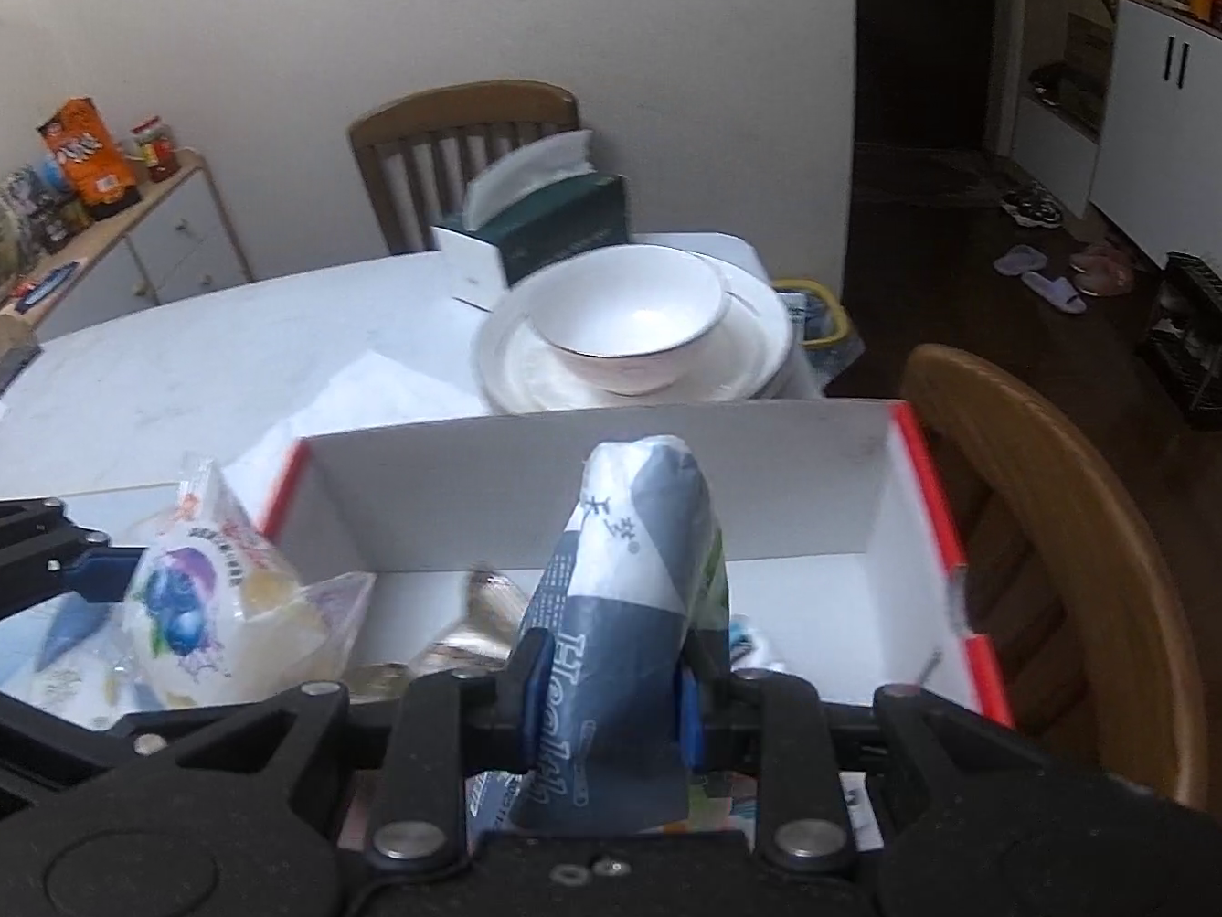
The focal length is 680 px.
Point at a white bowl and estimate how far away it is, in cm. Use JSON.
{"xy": [625, 315], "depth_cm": 41.7}
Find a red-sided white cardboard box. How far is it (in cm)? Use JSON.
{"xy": [844, 555], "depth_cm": 35.0}
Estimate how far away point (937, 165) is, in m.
2.41
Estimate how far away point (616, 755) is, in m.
0.11
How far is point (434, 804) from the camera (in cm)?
6.1
